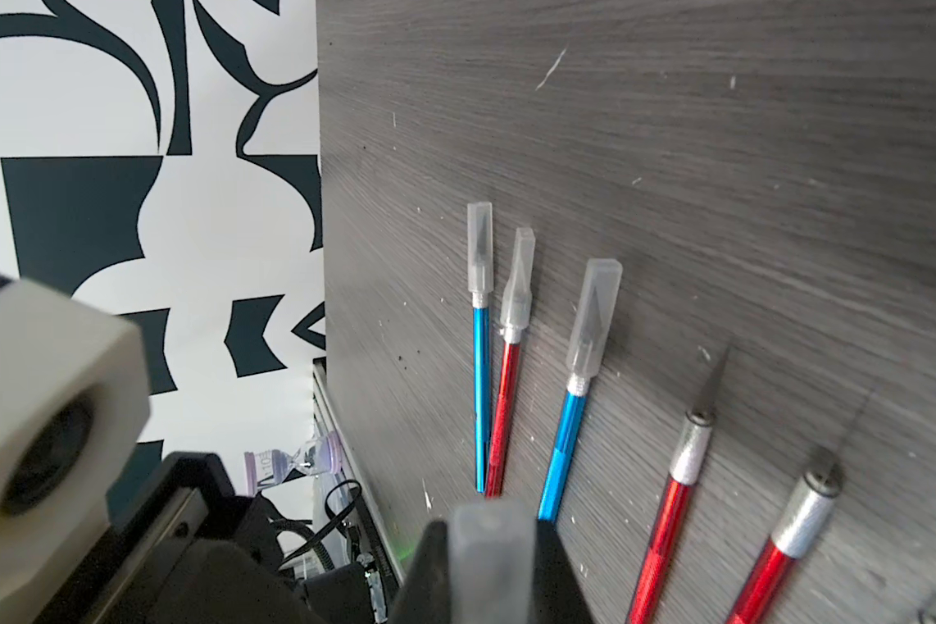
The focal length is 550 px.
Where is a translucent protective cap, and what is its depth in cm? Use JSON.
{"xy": [517, 290], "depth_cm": 23.2}
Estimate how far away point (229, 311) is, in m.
0.650
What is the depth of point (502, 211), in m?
0.257
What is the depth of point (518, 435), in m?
0.259
